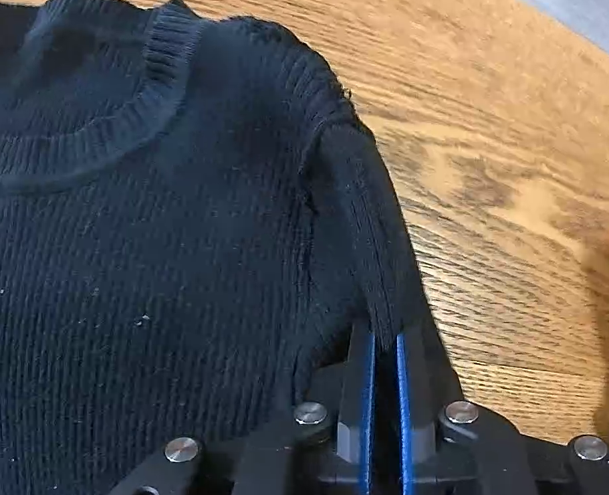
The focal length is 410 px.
Find how much deeper pixel x=291, y=223 is than pixel x=87, y=322 in this image. Give it in m. A rough figure will do.
By about 0.02m.
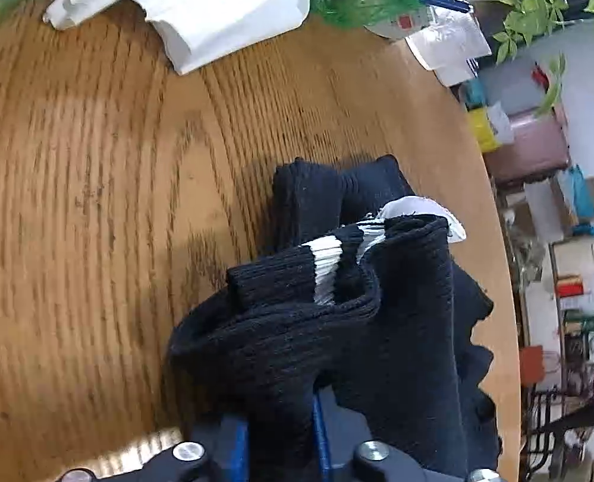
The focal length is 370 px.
Find how much deeper pixel x=57, y=194 is than pixel x=27, y=437 in this image. Give it in m. A rough figure will do.
By about 0.03m.
